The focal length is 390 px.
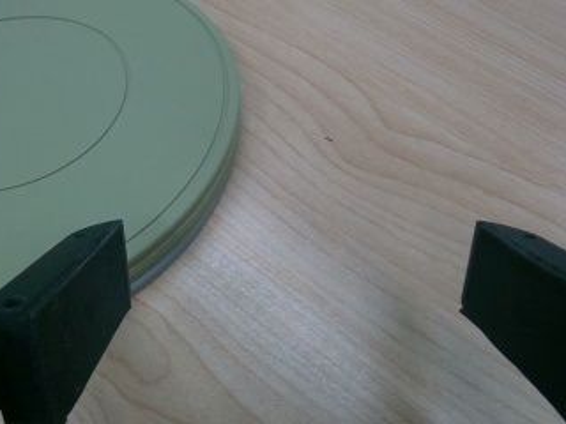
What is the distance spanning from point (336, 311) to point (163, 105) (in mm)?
93

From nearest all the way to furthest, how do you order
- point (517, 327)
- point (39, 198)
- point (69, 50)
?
point (517, 327)
point (39, 198)
point (69, 50)

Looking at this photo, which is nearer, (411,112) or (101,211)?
(101,211)

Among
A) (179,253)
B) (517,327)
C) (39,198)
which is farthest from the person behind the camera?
(179,253)

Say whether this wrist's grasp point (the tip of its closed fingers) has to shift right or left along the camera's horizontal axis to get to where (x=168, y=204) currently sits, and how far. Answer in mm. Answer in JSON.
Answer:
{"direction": "left", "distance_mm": 39}

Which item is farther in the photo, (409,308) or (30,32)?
(30,32)

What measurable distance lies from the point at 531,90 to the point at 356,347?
13.7 centimetres

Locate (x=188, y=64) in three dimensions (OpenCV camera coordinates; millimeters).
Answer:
(-37, -57, 146)

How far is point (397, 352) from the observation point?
0.11 m

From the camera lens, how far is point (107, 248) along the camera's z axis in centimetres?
7.5

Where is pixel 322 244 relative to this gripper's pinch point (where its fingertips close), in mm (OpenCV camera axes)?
(10, 4, 15)

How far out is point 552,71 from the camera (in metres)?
0.18

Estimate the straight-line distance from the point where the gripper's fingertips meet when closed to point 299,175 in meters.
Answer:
0.03

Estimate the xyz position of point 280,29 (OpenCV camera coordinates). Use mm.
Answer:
(-1, -85, 177)

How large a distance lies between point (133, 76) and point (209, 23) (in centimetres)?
4.1

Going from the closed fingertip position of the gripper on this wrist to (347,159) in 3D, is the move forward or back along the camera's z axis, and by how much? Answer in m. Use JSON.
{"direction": "forward", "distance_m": 0.032}

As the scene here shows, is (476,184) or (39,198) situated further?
(476,184)

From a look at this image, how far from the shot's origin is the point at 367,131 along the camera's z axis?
152mm

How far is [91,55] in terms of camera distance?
0.466 ft

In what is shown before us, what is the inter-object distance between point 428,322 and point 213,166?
84 millimetres

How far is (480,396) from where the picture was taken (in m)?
0.11

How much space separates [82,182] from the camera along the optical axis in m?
0.12

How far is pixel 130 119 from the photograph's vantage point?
132 millimetres

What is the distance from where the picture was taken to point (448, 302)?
0.401 ft

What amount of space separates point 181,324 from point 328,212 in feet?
0.20

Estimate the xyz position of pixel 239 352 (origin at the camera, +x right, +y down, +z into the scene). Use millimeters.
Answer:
(-13, 41, 110)

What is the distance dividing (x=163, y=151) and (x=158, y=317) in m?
0.06
